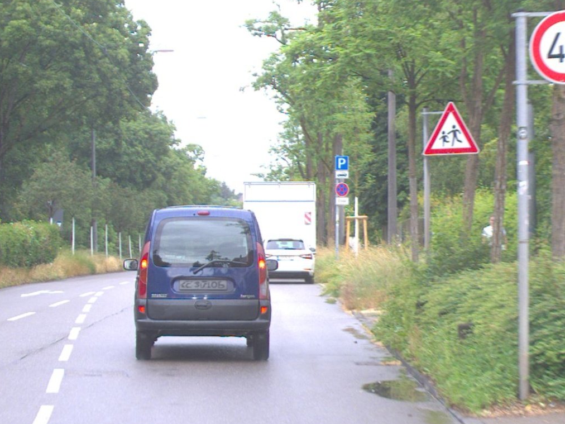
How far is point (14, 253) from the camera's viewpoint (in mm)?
58058

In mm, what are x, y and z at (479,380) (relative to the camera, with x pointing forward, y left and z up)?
(16394, -1696, -1437)

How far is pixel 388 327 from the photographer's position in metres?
28.6

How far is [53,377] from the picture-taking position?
1968 cm

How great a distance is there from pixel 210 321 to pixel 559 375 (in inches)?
271

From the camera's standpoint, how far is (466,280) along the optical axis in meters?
23.6

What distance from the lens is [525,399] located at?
15.6m

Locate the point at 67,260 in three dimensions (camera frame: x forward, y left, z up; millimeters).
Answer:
(70916, 7926, -1769)

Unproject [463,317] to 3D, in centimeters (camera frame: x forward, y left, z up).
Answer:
(2119, -201, -117)

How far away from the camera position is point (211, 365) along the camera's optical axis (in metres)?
21.4

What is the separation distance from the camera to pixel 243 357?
22.8 meters

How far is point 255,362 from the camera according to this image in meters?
21.8

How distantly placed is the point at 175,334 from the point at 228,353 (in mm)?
1382

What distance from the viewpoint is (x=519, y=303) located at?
1768 centimetres
